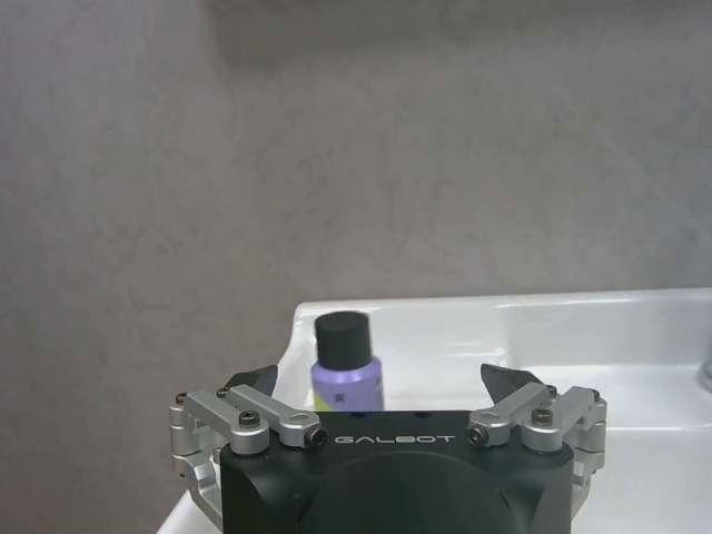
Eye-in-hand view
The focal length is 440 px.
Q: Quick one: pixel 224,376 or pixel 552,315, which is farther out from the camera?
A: Pixel 224,376
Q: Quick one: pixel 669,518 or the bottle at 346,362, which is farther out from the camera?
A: Pixel 669,518
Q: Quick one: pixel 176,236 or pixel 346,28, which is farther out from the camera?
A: Pixel 176,236
